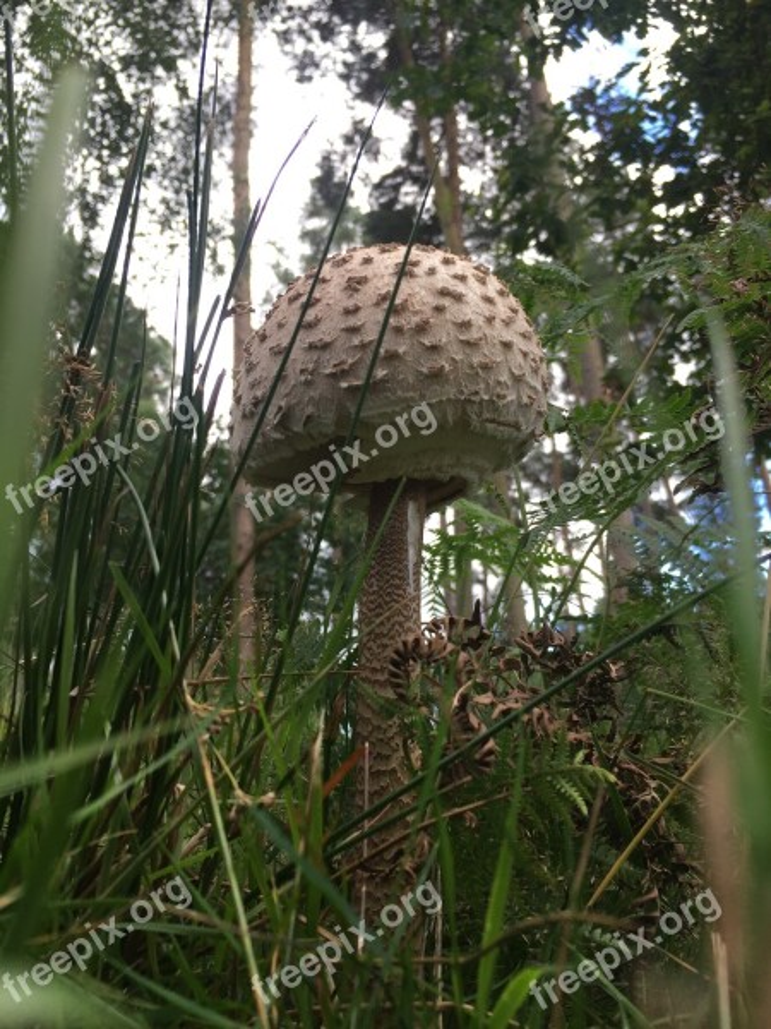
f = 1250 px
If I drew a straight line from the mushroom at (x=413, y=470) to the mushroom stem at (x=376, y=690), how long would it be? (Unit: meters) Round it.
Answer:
~0.08 meters
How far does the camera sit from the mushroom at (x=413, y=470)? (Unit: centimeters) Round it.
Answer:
Roughly 43 centimeters from the viewpoint.
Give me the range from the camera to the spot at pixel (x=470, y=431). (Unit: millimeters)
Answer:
421 millimeters from the camera.
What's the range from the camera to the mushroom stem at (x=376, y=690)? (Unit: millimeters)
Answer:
I'd estimate 416 millimeters.
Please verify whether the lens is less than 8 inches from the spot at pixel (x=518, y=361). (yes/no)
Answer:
No.
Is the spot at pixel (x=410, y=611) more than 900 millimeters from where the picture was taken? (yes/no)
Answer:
No.
